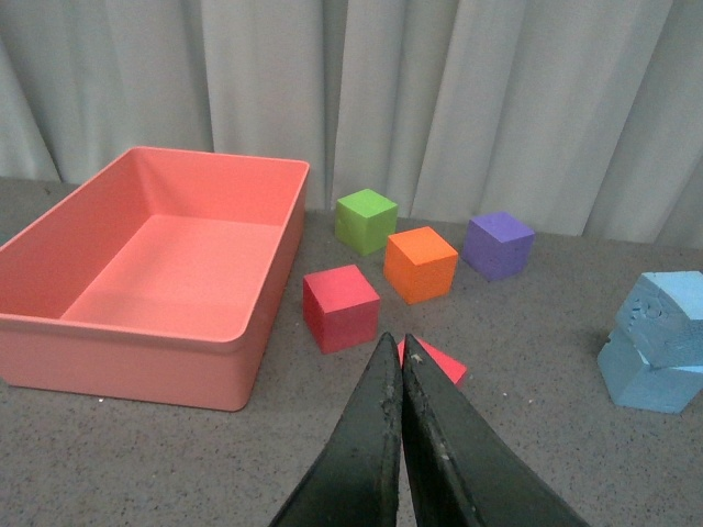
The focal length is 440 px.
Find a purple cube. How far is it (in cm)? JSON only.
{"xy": [499, 242], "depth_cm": 52.8}
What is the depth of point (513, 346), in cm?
46.9
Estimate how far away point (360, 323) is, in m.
0.434
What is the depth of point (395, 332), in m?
0.475
